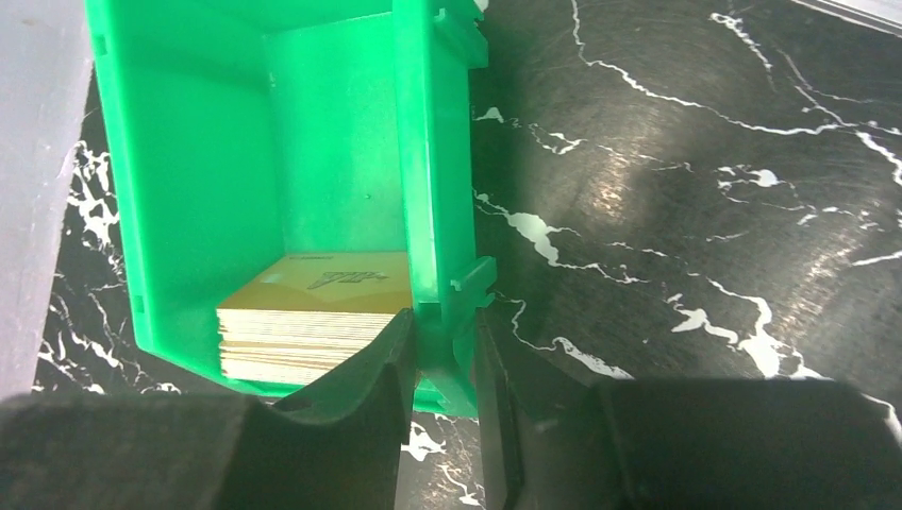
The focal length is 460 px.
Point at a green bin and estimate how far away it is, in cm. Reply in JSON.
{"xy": [286, 103], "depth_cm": 22.2}
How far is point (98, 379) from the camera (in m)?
0.336
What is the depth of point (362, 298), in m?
0.180
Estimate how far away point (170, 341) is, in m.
0.173
